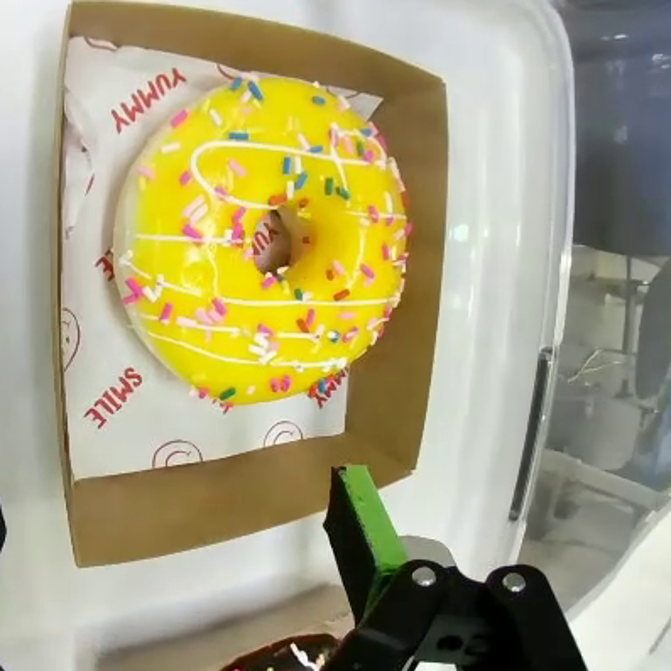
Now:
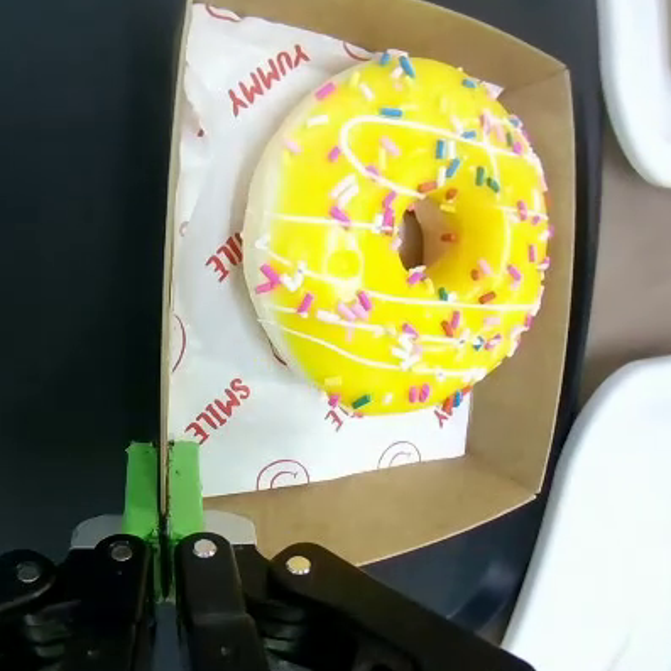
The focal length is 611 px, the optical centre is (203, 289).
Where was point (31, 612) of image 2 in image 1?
on the gripper
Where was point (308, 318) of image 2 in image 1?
moved
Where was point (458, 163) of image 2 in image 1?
moved
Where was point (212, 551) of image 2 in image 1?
on the gripper
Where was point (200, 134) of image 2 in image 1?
moved
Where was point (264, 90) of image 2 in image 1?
moved
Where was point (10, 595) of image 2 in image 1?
on the gripper
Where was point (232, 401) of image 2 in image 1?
moved
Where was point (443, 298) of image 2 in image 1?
moved
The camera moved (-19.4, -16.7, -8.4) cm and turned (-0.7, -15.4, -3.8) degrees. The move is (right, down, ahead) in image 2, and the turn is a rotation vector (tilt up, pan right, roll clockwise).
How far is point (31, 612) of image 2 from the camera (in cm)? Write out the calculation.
Same point in image 1: it moves with the camera, so can't triangulate
Depth ≈ 8.3 cm
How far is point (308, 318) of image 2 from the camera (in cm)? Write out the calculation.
Same point in image 1: it moved, so can't triangulate
Depth ≈ 13.4 cm
